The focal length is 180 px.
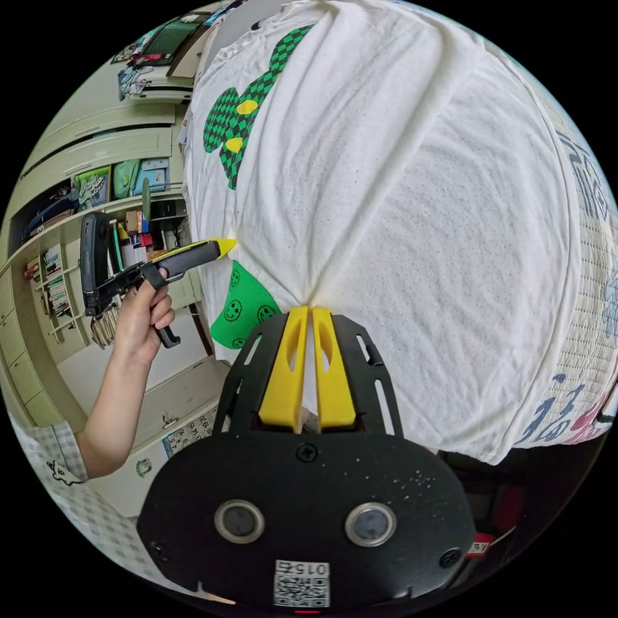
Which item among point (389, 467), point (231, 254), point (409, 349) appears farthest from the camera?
point (231, 254)

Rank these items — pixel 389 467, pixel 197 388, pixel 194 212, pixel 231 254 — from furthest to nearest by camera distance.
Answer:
pixel 197 388, pixel 194 212, pixel 231 254, pixel 389 467

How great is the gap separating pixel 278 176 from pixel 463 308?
0.211 meters

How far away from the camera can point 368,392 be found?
2.69 inches

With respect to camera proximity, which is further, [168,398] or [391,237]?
[168,398]

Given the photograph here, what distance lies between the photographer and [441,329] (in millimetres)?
126

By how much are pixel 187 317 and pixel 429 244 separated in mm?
2780

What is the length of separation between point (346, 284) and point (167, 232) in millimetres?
2502

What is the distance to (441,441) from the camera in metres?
0.153

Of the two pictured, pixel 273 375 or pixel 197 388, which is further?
pixel 197 388

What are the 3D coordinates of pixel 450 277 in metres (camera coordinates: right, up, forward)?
(0.101, 0.028, 0.109)

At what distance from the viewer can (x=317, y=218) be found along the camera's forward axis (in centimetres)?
15.3

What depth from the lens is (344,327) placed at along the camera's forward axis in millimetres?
102

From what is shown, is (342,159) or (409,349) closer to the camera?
(342,159)

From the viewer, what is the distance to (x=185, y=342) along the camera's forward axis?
2221 millimetres

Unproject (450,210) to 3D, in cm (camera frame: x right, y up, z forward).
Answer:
(9.6, 7.3, 9.1)

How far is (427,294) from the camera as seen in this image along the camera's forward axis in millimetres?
124

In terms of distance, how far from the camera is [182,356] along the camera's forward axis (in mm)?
2196

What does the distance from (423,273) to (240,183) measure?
241 mm

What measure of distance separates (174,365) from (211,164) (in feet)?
9.042

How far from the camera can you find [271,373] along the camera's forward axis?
0.077 m

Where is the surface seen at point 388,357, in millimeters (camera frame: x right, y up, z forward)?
(74, -40, 166)

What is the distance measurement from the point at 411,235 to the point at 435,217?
2.3cm
